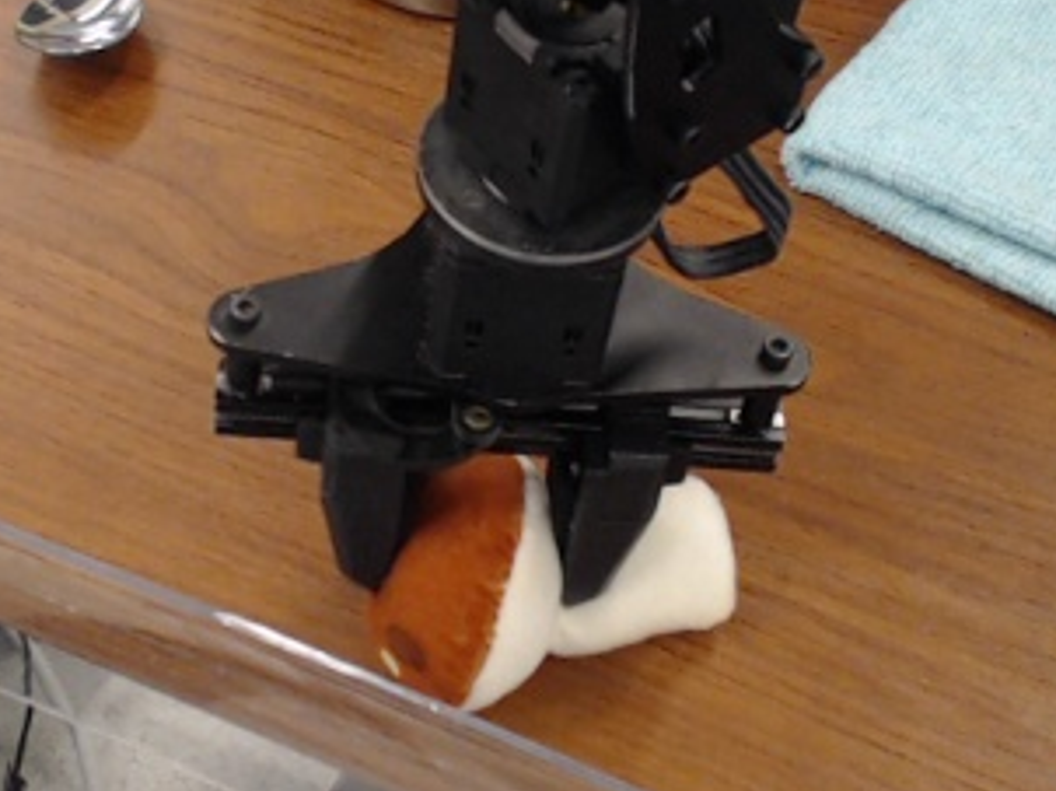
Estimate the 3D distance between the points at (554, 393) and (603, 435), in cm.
2.2
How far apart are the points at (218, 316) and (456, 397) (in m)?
0.042
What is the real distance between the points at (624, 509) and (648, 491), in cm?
0.7
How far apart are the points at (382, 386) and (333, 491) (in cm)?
2.2
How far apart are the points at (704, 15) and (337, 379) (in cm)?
11.3
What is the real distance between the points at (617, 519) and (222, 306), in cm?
8.0
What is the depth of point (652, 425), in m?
0.371
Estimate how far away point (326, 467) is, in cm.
36.7
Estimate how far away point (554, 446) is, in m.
0.377
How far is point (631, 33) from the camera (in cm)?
27.7
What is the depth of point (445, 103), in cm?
33.3
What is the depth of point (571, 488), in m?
0.399
